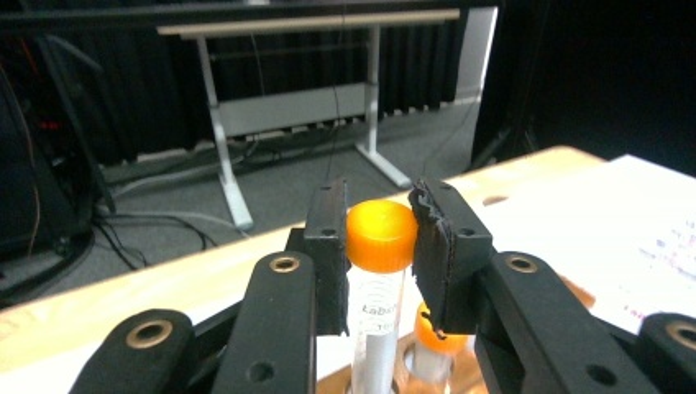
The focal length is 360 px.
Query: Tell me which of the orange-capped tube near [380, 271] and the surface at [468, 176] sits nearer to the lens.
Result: It's the orange-capped tube near [380, 271].
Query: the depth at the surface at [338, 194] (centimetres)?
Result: The depth is 10.0 centimetres.
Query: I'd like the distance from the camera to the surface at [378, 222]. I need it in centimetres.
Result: That's 9.5 centimetres.
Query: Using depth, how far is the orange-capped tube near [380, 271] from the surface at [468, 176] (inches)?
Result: Just about 18.6 inches.
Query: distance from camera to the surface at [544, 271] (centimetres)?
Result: Maybe 6.9 centimetres.
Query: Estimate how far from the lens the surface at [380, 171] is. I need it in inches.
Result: Depth: 70.0 inches.
